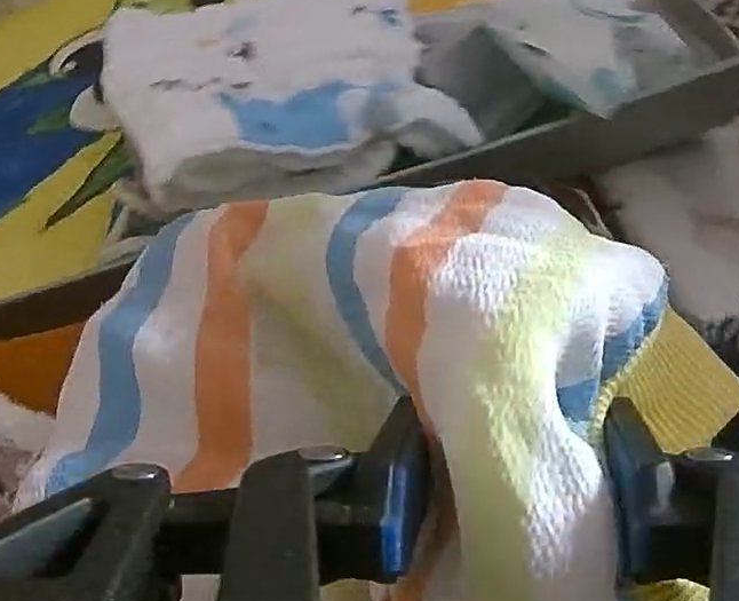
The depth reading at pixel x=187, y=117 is 266 millimeters.
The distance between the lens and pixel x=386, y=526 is 99 millimeters.
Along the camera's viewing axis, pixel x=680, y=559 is 94 millimeters out.
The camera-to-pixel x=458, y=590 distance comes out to 114 millimeters.
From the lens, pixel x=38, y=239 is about 341 millimeters away.
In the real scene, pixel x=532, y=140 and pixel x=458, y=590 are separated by 207 millimeters, point to point.
